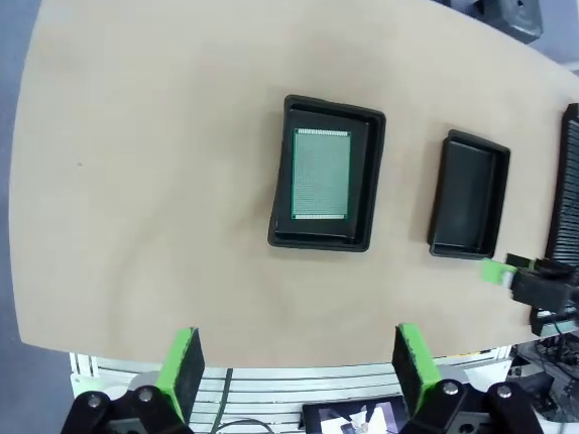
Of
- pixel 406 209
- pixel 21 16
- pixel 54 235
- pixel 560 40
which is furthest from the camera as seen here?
pixel 560 40

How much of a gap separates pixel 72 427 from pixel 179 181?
15.06 inches

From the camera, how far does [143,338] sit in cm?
46.7

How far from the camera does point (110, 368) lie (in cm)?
60.4

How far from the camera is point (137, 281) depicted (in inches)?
17.85

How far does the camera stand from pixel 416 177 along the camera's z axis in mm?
516

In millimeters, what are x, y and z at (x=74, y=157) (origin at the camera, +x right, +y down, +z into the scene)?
(-278, -77, 410)

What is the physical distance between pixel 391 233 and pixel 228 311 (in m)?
0.260

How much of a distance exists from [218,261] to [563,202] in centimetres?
64.8

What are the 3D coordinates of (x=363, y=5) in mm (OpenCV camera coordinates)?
(106, -306, 459)

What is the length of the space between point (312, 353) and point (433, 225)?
0.265 m

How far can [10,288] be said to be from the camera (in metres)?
1.181

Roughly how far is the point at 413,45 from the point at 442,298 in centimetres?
40.7

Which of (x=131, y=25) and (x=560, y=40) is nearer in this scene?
(x=131, y=25)

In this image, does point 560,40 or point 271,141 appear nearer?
point 271,141

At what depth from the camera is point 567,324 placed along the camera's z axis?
0.613 m

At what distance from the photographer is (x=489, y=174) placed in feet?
1.781

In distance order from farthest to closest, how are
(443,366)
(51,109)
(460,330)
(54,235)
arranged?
(443,366) > (460,330) > (54,235) > (51,109)

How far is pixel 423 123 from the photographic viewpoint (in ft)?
1.660

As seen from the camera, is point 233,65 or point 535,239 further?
point 535,239

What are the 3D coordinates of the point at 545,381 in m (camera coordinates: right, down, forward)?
(1.739, 1.115, 1.862)

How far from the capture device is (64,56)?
0.383 metres

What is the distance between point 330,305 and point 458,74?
414 mm
